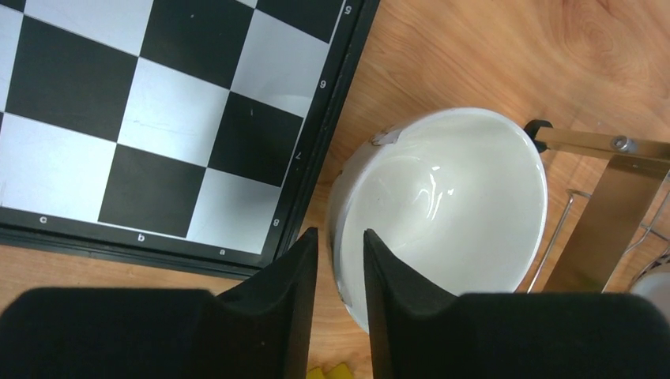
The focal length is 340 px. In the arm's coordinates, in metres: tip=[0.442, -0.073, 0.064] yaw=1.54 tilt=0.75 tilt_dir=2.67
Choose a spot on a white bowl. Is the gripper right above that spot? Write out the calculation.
White bowl: at (440, 185)
Where the gripper would land: (339, 235)
Gap right in the picture ≈ 0.073 m
Gap up in the picture ≈ 0.014 m
Picture right, in the arm's axes = (cos(yaw), sin(yaw)) = (cos(1.54), sin(1.54)) = (0.031, 1.000)
Picture up, in the arm's axes = (-sin(yaw), cos(yaw)) = (-1.000, 0.031)
Move = gap right × picture right + gap up × picture up = 0.073 × (0.031, 1.000) + 0.014 × (-1.000, 0.031) = (-0.012, 0.073) m
New position = tip + move = (0.442, -0.073) + (-0.012, 0.073) = (0.430, 0.000) m
Distance to move = √((-0.012)² + 0.073²) = 0.074 m
Lined up (within 0.02 m)? 0.074 ≥ 0.02, so no
